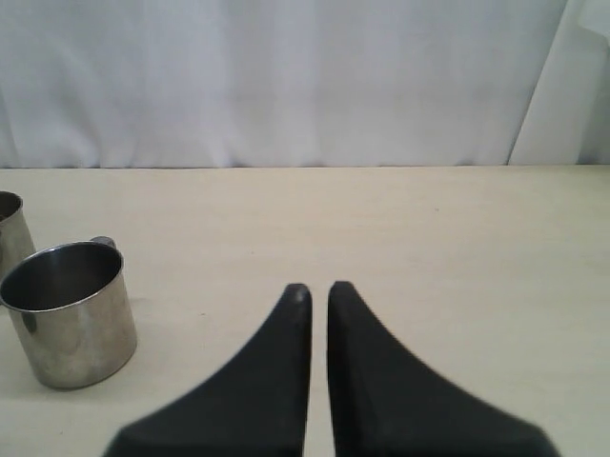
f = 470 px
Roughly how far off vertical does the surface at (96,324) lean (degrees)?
3 deg
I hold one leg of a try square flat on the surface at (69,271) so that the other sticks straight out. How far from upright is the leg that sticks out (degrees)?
83 deg
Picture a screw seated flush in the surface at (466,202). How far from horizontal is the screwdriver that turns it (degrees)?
90 deg
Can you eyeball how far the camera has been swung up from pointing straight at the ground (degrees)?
59 deg
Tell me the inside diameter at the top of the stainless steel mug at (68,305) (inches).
3.1 in
